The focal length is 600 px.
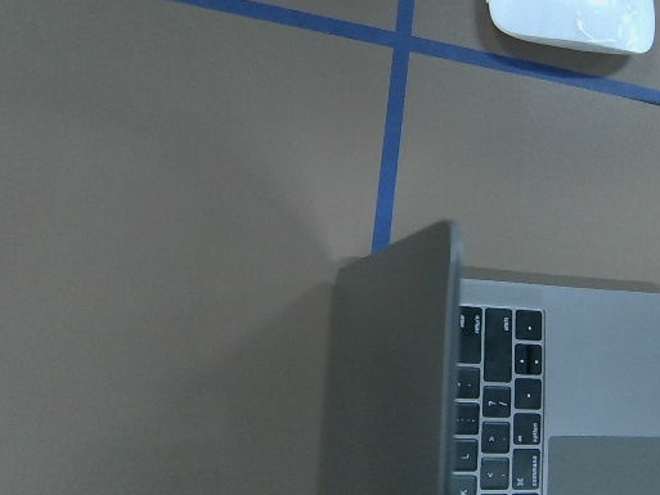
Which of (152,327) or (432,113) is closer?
(152,327)

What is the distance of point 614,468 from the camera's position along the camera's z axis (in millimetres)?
336

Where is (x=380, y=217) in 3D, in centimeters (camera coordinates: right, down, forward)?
(2.8, -1.7, 33.4)

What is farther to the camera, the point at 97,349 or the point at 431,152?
the point at 431,152

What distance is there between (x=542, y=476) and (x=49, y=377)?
10.31 inches

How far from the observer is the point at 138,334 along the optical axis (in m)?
0.307

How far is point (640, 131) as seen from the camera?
0.370m

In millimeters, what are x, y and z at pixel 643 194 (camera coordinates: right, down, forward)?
(198, -33, 367)

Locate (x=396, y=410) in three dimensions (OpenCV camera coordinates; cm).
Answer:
(2.4, 5.8, 21.4)

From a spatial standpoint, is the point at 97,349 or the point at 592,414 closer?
the point at 97,349

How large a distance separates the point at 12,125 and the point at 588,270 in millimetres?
328

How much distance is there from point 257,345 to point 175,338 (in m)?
0.042

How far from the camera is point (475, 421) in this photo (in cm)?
32.2

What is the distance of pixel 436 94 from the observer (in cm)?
34.8

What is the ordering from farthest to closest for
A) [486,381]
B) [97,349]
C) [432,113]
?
[432,113] → [486,381] → [97,349]

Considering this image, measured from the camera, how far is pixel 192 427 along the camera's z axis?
0.307m

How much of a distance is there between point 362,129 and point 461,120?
0.061 meters

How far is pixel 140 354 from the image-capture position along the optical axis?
1.004 ft

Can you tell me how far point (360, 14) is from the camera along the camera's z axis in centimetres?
34.4

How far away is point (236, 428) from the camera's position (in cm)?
31.0

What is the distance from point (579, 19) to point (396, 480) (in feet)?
0.938

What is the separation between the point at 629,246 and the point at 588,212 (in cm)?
3.4

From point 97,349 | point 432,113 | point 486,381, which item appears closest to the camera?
point 97,349
